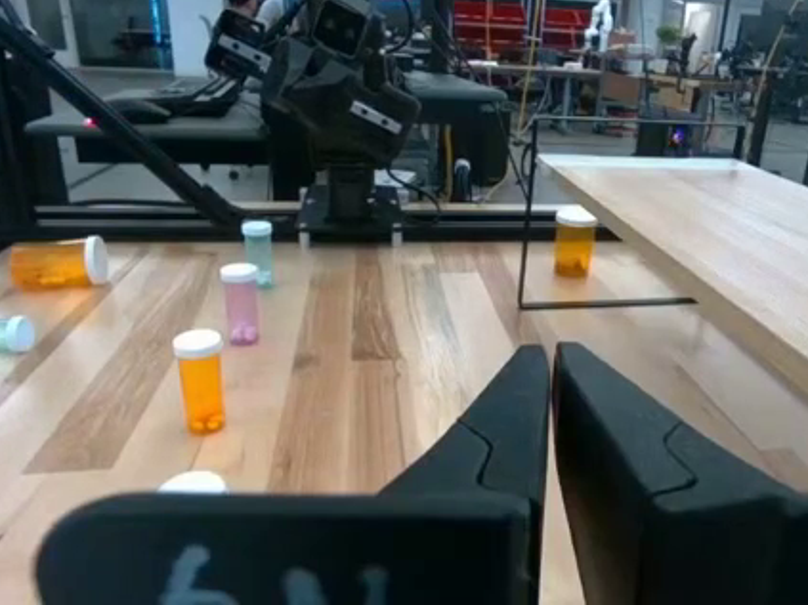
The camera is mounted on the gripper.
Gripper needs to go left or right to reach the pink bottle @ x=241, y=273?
left
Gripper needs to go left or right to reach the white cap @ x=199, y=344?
left
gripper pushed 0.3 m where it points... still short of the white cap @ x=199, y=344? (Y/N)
N.
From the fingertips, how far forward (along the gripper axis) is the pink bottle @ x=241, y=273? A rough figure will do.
Something like 34 cm.
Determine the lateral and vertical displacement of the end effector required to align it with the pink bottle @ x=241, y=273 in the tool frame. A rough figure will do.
Move the gripper 20 cm left and 12 cm down.
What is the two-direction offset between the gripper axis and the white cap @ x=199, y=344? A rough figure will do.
The in-plane displacement from the gripper axis to the white cap @ x=199, y=344 amounts to 19 cm left and 12 cm down.
